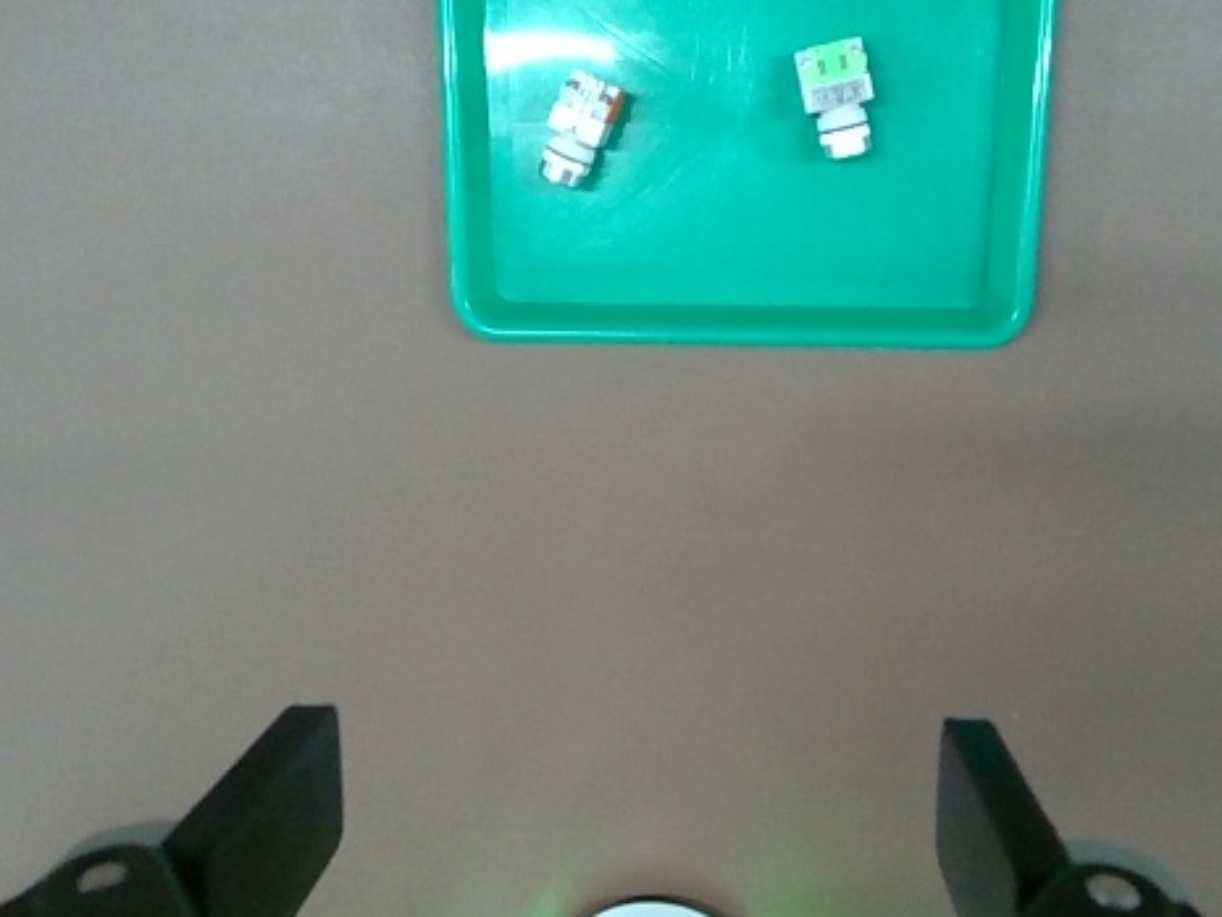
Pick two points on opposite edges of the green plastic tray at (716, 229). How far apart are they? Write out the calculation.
Physical span ≈ 33.6 cm
Opposite edges: (445, 112), (1047, 112)
Span in pixels = 1047 - 445 = 602 px
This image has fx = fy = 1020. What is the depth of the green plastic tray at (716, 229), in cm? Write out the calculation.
Depth = focal length · physical span / span in pixels = 1020 · 33.6 / 602 = 56.9 cm
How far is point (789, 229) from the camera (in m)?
0.603
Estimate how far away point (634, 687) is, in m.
0.678
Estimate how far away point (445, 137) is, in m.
0.596
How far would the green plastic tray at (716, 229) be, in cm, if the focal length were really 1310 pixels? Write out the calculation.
Depth = focal length · physical span / span in pixels = 1310 · 33.6 / 602 = 73.1 cm
